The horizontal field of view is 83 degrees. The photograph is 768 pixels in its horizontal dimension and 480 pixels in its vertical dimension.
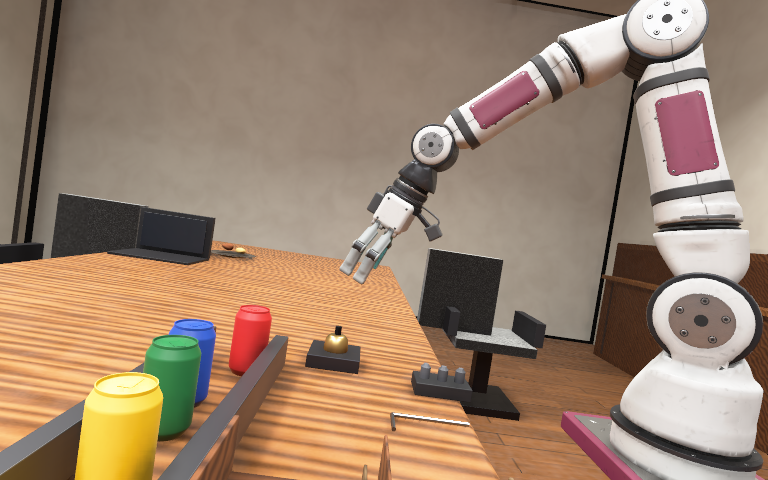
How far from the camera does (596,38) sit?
61.4 cm

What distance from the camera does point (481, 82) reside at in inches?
211.23

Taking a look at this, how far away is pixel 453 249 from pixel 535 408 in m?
2.715

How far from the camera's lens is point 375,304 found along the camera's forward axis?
5.586 feet

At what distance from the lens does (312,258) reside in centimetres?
311.7

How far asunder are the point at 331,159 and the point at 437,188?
4.454 feet

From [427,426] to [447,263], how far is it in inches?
83.16

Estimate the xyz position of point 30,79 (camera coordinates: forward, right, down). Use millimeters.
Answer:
(4467, -3639, -1652)

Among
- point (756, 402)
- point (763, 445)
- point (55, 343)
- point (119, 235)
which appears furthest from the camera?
point (763, 445)

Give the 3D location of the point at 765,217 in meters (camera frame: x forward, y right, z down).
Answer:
(3.298, 2.900, -0.171)

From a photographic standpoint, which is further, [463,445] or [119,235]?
[119,235]

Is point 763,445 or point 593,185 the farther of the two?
point 593,185

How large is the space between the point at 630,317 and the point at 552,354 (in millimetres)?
837

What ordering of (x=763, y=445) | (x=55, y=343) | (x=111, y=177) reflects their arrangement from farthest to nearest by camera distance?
1. (x=111, y=177)
2. (x=763, y=445)
3. (x=55, y=343)

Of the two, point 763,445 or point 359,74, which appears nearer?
point 763,445

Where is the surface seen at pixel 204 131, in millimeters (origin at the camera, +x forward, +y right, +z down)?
(5260, -2176, -1315)

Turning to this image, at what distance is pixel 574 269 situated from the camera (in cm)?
550.2

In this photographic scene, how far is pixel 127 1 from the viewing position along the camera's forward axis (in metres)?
5.167

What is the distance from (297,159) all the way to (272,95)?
82.6 centimetres

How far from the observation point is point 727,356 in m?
0.517

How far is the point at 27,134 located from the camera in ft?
15.039

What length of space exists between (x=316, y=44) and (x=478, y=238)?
309.9 cm

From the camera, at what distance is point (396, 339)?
1219 mm
